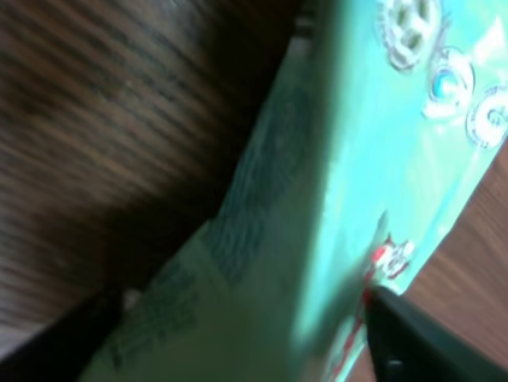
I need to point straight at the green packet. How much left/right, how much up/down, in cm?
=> 4.2 centimetres to the right and 6.3 centimetres up
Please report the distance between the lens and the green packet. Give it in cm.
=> Around 8.5 centimetres
